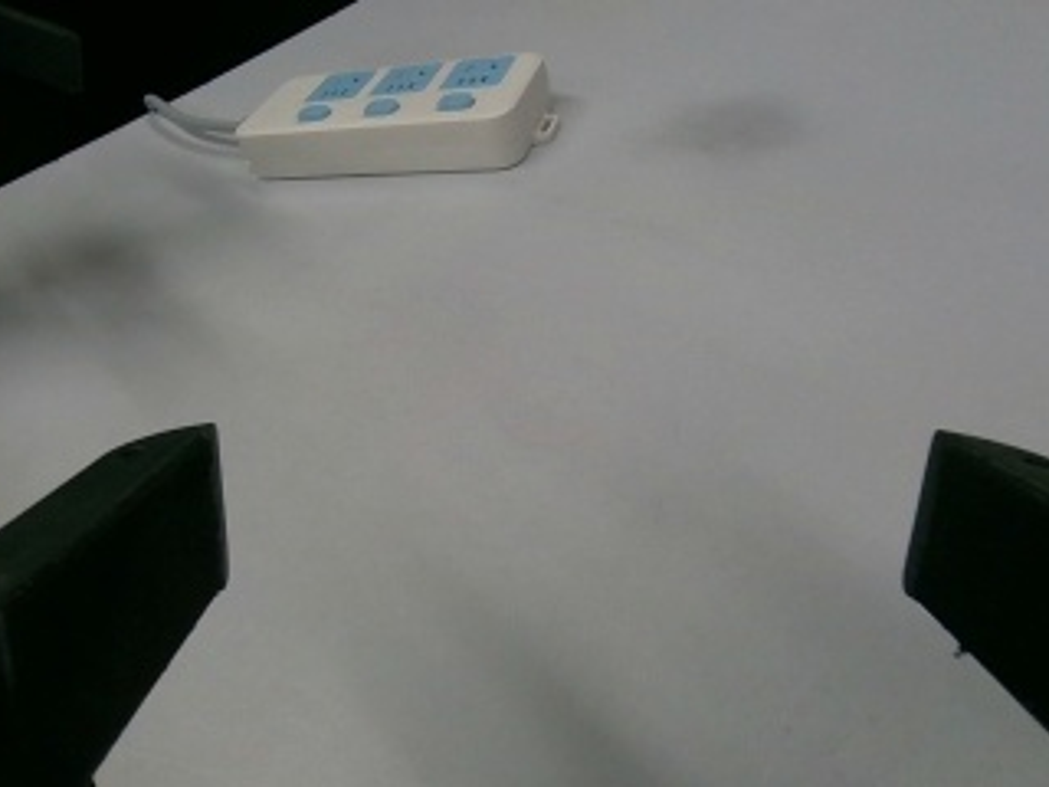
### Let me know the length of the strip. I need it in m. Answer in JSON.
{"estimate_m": 0.170}

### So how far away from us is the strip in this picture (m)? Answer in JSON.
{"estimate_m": 0.345}

